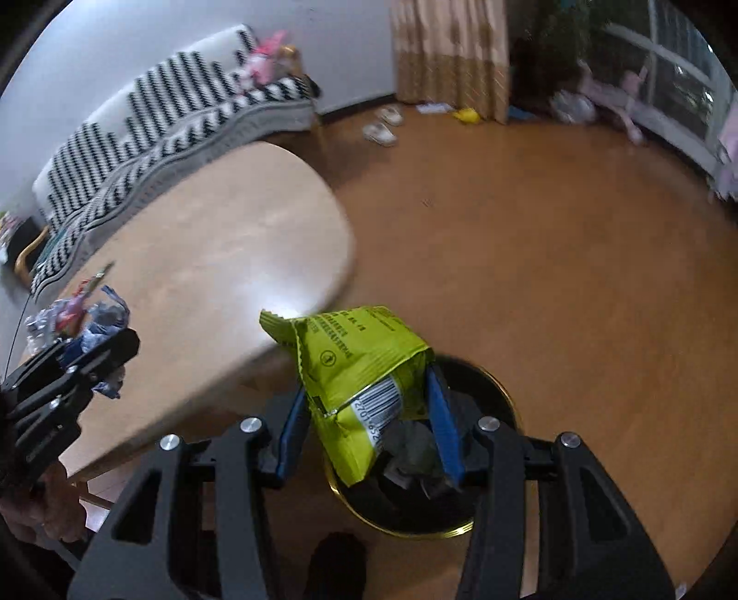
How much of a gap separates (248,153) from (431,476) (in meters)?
0.699

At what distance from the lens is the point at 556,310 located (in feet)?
2.052

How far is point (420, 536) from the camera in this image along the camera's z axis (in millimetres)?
232

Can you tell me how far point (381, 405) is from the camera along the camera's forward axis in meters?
0.093

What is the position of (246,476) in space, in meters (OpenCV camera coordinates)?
(-0.030, 0.043, 0.055)

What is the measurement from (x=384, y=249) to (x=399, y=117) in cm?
117.9

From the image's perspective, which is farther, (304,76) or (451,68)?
(451,68)

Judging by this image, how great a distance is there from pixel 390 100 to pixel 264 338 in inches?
86.57

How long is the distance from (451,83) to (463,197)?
1.185m

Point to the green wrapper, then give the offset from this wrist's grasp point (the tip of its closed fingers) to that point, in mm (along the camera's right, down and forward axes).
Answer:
[360,369], offset (-5, -13, -31)

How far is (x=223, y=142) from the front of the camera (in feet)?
2.673

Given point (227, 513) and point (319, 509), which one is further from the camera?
point (319, 509)

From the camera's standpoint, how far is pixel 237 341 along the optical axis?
0.203 meters

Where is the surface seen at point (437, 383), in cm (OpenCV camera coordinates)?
(2.5, 3.0, 9.9)

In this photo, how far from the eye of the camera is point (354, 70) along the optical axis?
1473 mm

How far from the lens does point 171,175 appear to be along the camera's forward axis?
77.5 cm

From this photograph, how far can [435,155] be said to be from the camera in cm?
116.0

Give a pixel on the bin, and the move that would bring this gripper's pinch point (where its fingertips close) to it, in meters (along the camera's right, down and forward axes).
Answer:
[503, 397], offset (0.166, 0.083, 0.184)

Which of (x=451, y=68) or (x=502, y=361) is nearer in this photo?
(x=502, y=361)
